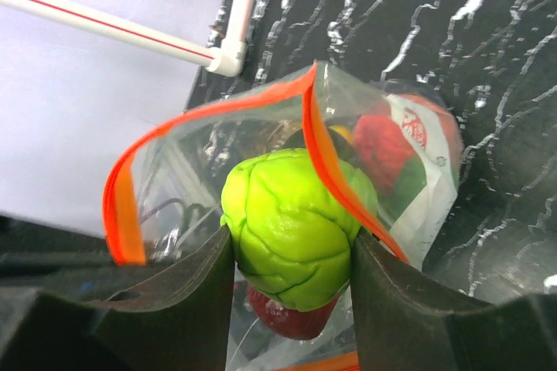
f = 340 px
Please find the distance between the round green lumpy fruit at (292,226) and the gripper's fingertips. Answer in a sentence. From the end effector fingertips to the round green lumpy fruit at (292,226) it is 2.8cm.
